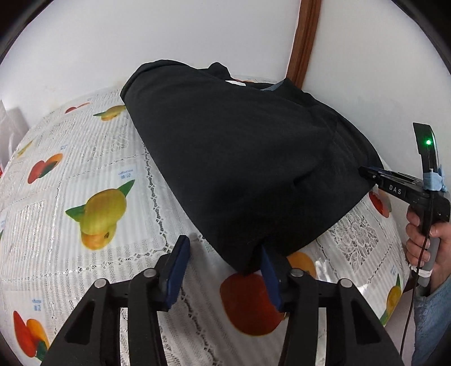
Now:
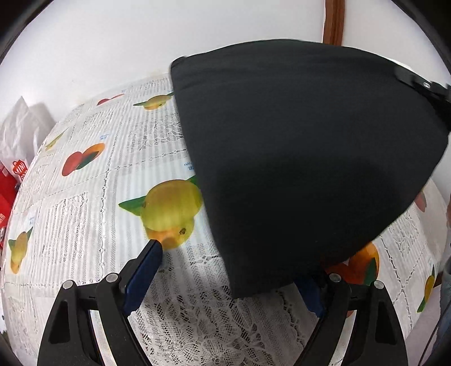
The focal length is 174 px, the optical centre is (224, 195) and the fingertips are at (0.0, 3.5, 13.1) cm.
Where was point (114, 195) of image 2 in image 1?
[63, 203]
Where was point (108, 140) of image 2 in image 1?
[66, 151]
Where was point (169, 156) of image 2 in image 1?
[108, 166]
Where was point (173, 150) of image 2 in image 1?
[113, 160]
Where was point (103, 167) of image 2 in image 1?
[58, 176]
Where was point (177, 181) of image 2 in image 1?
[110, 190]
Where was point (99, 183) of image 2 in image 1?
[53, 191]
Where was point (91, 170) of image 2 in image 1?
[49, 179]
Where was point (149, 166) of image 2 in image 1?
[92, 176]
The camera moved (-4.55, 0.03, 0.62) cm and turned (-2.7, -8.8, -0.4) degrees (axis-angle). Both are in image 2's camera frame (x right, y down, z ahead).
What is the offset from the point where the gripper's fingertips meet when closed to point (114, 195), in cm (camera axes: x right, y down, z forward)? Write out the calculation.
Match in image 1: (63, 203)
Lens distortion: too large to triangulate
Estimated depth ≈ 14.4 cm
Right of the camera ≈ -10.6 cm
Down from the camera ≈ 0.1 cm
Offset = (right, down, depth) - fingertips = (-10.6, 0.1, 14.4) - (0.0, 3.5, 13.1) = (-10.6, -3.4, 1.3) cm
Between the fingers? no
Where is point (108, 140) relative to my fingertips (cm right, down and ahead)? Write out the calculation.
Match in image 1: (66, 151)
Lens distortion: too large to triangulate
Estimated depth ≈ 20.4 cm
Right of the camera ≈ -17.0 cm
Down from the camera ≈ -8.0 cm
Offset = (right, down, depth) - fingertips = (-17.0, -8.0, 20.4) - (0.0, 3.5, 13.1) = (-17.0, -11.5, 7.3) cm
Between the fingers? no
